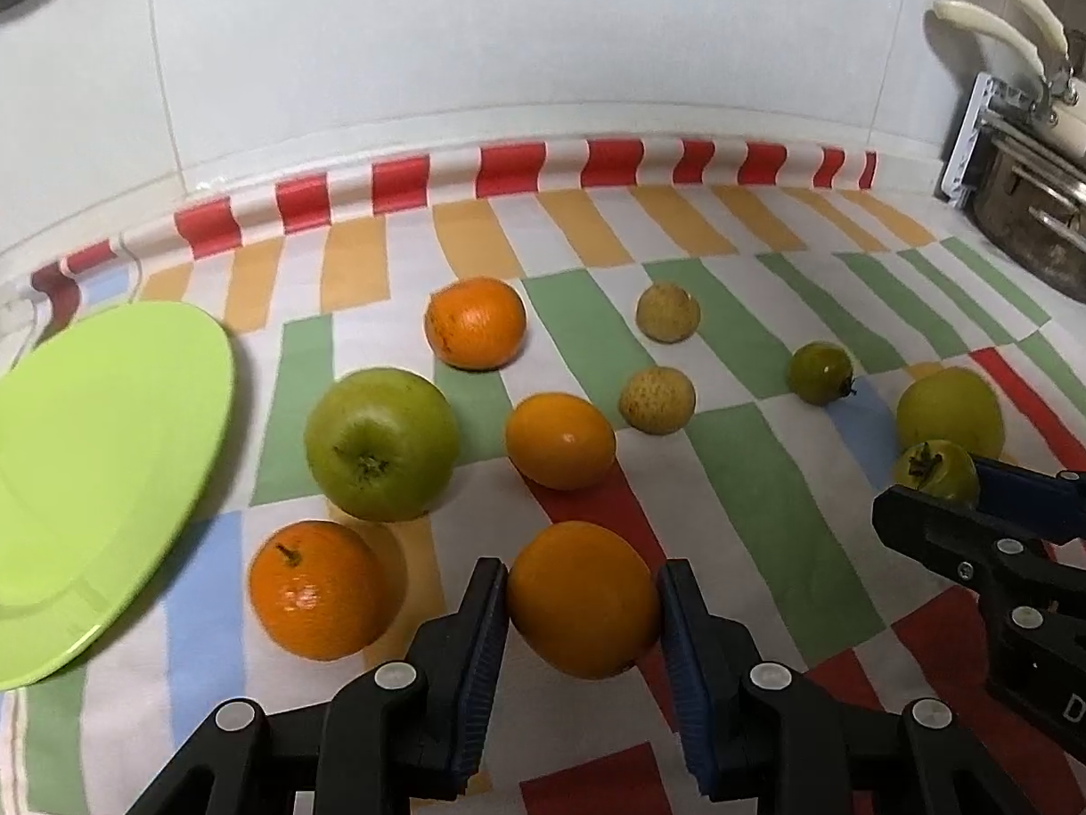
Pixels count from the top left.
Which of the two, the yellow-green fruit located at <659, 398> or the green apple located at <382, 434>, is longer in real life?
The green apple
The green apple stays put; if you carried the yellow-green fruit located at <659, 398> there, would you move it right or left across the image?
Left
